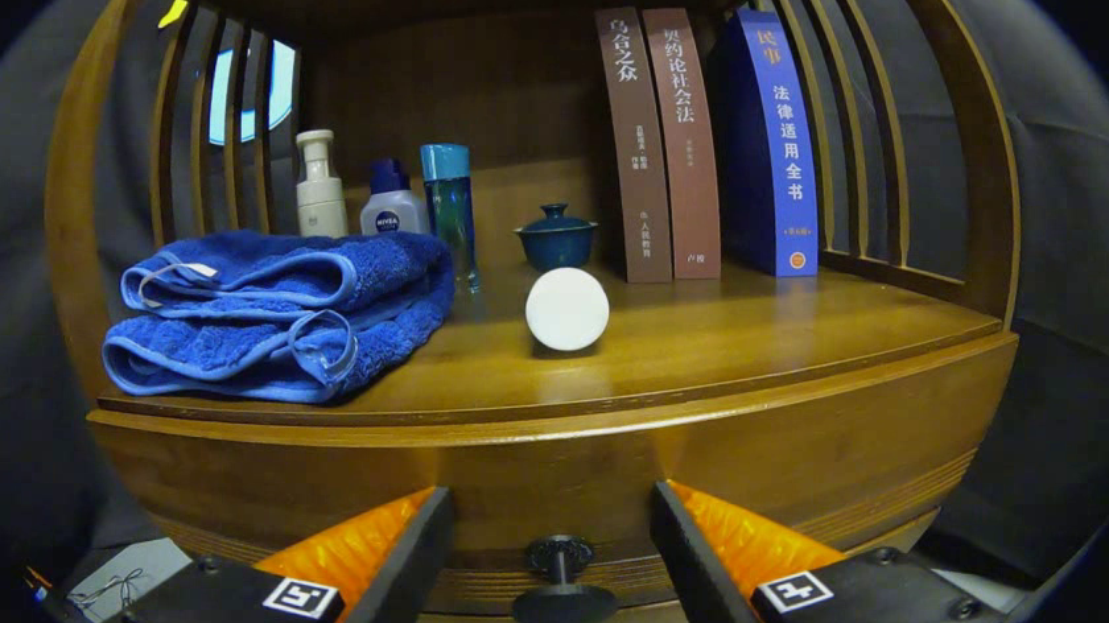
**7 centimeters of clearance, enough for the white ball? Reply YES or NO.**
YES

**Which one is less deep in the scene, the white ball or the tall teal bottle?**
The white ball

